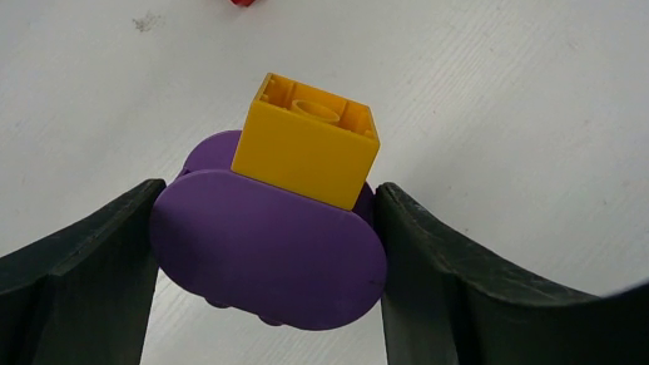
1. The yellow brick @ (308, 143) less wide than 40 millimetres? Format: JSON
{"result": true}
2. At what distance from the camera does the yellow brick @ (308, 143) appear in millimeters? Format: JSON
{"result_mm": 112}
